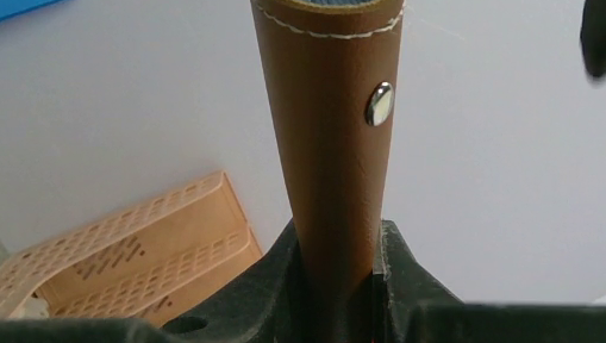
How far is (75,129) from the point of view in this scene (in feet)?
2.16

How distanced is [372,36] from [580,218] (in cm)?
84.9

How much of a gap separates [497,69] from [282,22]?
2.294ft

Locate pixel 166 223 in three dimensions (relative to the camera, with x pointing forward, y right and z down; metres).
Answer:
(0.691, -0.173, 0.066)

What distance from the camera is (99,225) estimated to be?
667 millimetres

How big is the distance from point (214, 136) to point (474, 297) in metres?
0.48

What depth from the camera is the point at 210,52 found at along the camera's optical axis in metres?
0.66

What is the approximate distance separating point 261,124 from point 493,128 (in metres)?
0.33

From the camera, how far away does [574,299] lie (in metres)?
0.84

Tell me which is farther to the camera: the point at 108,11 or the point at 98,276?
the point at 98,276

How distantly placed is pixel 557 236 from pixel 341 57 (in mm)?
839

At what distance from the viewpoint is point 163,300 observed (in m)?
0.61

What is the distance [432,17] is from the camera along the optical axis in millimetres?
668

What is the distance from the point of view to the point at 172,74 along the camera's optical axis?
2.165 feet

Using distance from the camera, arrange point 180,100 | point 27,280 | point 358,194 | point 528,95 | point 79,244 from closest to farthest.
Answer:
point 358,194
point 27,280
point 79,244
point 180,100
point 528,95

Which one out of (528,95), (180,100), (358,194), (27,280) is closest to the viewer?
(358,194)

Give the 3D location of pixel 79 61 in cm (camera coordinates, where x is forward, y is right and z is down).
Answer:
(63.8, -25.9, -12.9)

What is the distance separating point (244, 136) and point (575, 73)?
1.606 feet

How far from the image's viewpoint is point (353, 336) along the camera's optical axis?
11.9 centimetres

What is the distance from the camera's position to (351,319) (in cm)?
11.5

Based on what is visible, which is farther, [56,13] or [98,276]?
[98,276]

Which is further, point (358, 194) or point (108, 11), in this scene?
point (108, 11)

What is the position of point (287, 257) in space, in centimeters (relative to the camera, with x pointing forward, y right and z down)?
(11.1, -0.3, 1.8)
